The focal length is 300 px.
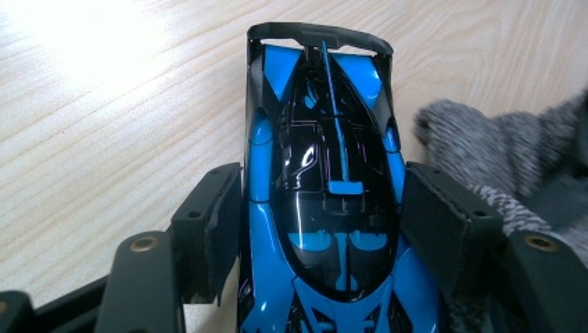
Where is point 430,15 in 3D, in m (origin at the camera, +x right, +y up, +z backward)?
(0.104, 0.115, -0.228)

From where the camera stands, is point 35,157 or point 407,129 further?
point 407,129

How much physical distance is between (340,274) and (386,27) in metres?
0.190

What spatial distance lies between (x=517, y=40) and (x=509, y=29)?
0.014m

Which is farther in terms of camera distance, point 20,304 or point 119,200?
point 119,200

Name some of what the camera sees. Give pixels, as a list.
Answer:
- cloth (506, 153)

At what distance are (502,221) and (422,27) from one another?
19.8 centimetres

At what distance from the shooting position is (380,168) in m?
0.097

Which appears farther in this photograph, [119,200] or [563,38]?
[563,38]

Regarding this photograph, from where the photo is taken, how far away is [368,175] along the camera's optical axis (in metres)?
0.093

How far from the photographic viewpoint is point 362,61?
0.415 ft

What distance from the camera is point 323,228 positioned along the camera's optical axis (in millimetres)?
84

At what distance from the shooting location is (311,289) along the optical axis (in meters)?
0.077

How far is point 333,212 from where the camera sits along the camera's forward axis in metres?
0.086

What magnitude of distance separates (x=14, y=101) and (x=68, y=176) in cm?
5.0

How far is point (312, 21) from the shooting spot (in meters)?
0.201

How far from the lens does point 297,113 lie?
0.101m

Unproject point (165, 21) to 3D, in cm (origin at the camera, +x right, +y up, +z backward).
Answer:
(-7.7, 8.7, -17.9)
